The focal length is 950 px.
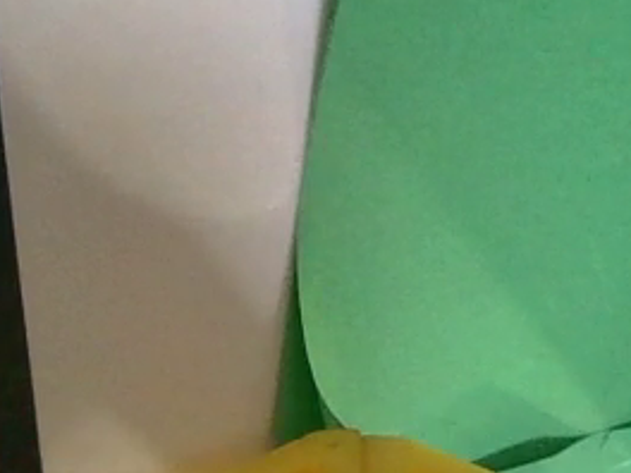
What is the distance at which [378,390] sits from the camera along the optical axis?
10.4cm

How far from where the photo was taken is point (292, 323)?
95mm

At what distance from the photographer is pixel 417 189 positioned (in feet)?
0.330

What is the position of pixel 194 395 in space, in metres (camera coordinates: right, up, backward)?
(-0.011, -0.015, -0.090)

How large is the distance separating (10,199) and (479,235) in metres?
0.055

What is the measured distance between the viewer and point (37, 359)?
79 mm

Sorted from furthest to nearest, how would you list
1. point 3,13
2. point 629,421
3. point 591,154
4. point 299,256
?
point 629,421 → point 591,154 → point 299,256 → point 3,13

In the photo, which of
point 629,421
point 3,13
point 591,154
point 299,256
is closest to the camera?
point 3,13

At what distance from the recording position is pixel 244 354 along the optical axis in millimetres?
92

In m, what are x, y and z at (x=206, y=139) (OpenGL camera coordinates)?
(-0.010, 0.009, -0.083)

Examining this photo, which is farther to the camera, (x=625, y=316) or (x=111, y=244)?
(x=625, y=316)

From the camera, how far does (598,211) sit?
0.122m

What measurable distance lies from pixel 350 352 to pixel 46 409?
0.033m

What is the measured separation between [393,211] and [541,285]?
0.029 metres

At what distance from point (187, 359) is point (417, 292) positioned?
0.094 ft

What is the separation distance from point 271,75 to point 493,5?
3.0cm

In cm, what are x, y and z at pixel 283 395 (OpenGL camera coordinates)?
(-0.3, -1.6, -9.7)

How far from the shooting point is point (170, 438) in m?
0.089

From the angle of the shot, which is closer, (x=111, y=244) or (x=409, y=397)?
(x=111, y=244)

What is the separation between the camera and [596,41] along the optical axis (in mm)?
113

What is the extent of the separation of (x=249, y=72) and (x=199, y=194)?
1.2 cm

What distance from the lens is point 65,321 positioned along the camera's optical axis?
3.12 inches
